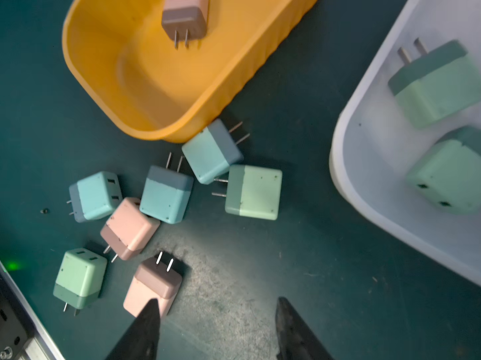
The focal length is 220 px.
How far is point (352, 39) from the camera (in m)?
0.205
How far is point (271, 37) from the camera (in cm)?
17.7
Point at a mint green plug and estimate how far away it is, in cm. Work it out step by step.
Pixel: (437, 85)
Endpoints: (419, 49), (452, 114)
Size in the image = √((452 - 419)² + (114 - 49)²) = 73 px
Physical size ≈ 5.8 cm
Distance = focal length × physical size / size in the image = 220 × 5.8 / 73 = 17.5 cm
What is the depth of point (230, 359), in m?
0.212
